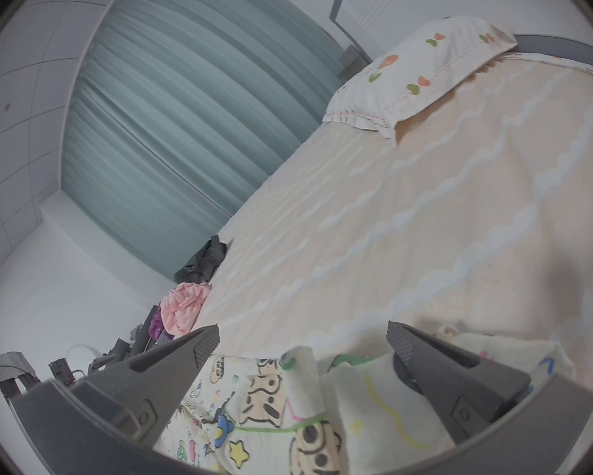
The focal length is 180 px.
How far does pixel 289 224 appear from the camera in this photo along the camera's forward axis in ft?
1.212

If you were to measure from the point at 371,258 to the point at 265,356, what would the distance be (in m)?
0.155

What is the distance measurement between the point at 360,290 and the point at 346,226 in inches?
3.67

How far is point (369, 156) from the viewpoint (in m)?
0.282

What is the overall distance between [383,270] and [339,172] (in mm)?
250

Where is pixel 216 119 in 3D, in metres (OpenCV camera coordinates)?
(-0.634, -0.923, 1.204)

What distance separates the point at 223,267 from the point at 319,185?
1.401 ft

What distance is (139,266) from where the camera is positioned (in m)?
2.112

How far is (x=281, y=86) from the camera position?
108.2 centimetres

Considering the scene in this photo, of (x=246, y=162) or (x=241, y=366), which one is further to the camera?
(x=246, y=162)

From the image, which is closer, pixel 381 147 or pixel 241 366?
pixel 241 366

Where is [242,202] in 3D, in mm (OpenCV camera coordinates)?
(-495, -324, 1622)

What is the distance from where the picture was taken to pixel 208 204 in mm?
1638

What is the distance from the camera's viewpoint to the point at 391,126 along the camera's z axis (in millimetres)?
222

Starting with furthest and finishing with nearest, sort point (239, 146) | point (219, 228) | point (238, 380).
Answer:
point (219, 228)
point (239, 146)
point (238, 380)

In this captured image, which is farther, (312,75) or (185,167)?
(185,167)

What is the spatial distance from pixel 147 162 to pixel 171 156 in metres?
0.307

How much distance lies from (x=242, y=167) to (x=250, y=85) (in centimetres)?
65.0

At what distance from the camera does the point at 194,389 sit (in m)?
0.233

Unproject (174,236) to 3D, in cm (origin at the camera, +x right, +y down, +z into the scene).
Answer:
(-141.4, -0.5, 187.2)

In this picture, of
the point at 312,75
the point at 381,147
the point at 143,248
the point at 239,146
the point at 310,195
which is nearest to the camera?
the point at 381,147

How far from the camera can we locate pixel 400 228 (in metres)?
0.154

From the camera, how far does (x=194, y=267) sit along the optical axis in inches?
24.48
